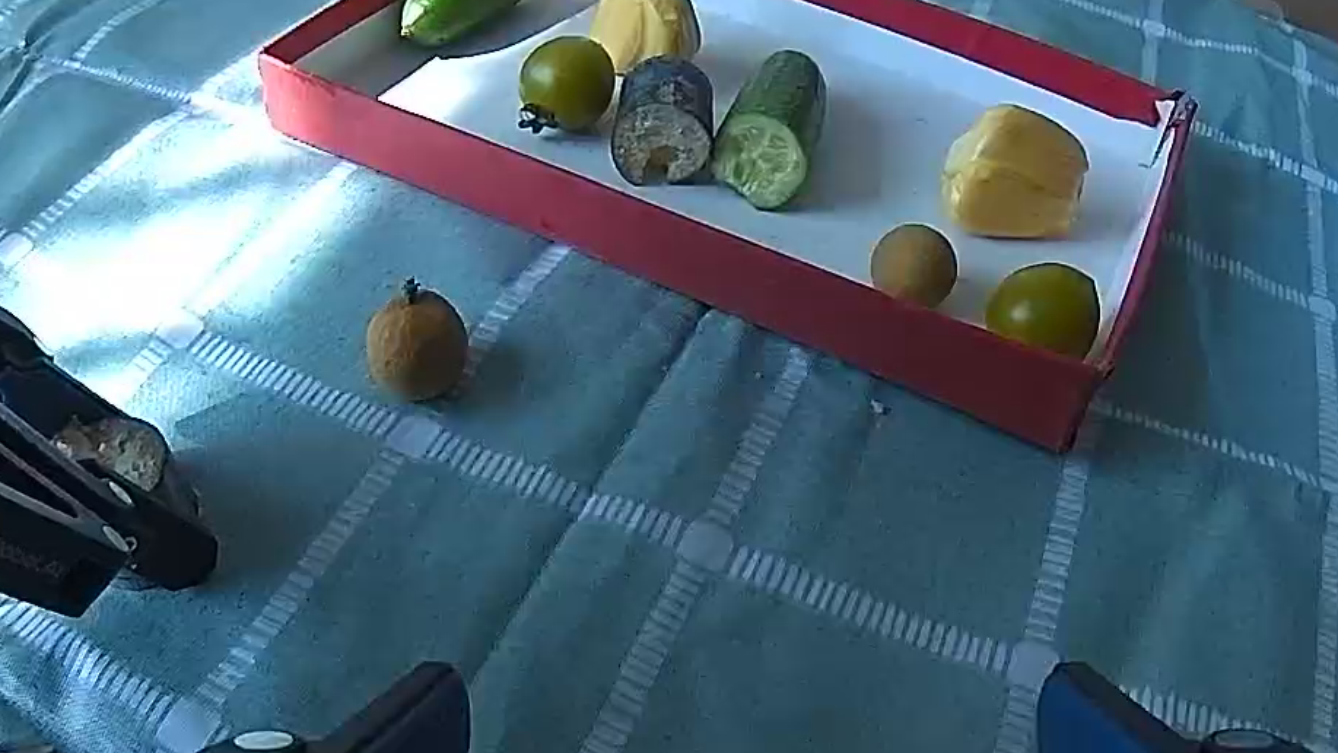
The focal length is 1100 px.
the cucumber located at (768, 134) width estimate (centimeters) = 3.1
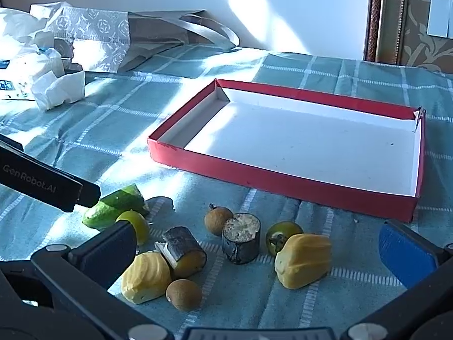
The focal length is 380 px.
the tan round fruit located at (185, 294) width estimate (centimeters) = 2.9
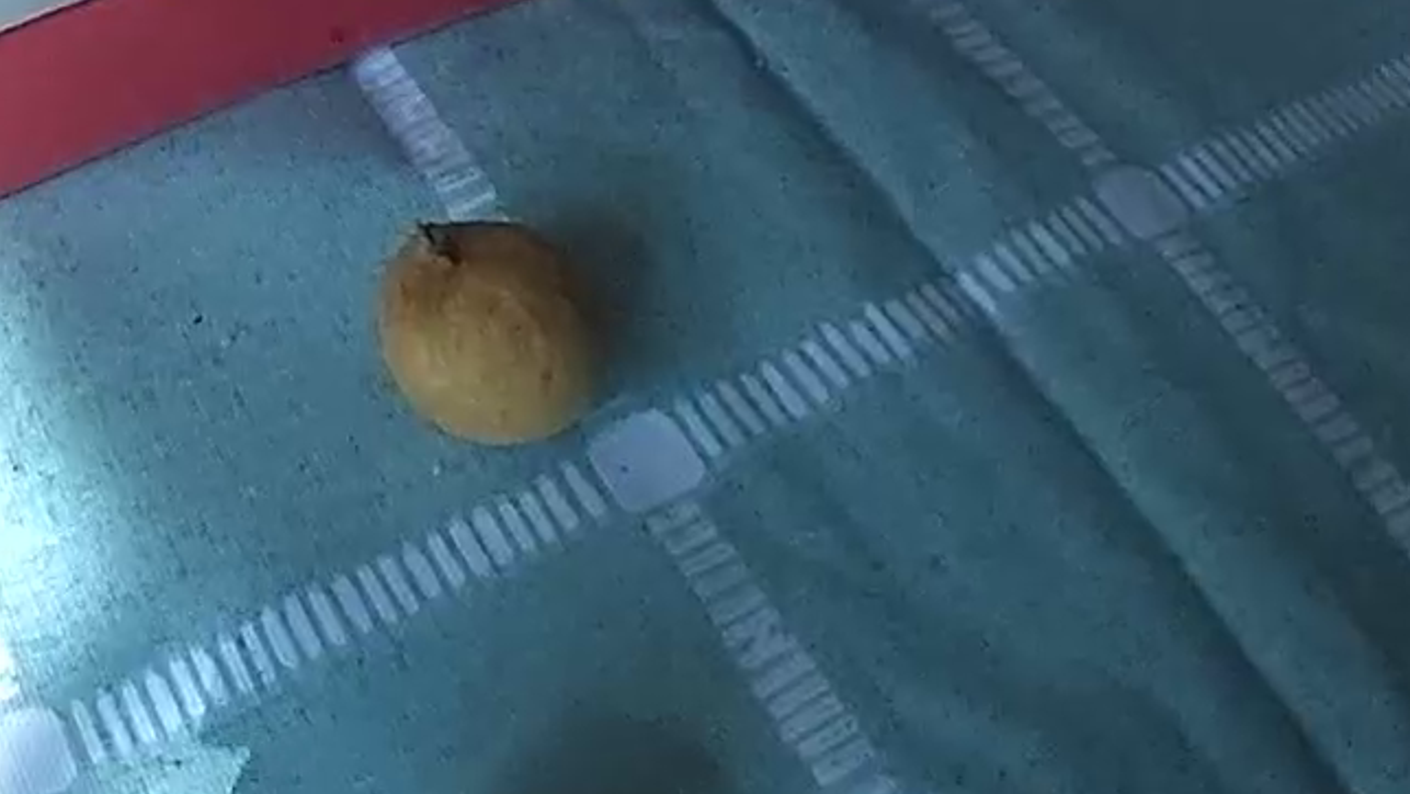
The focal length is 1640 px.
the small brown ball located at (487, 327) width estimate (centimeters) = 2.7
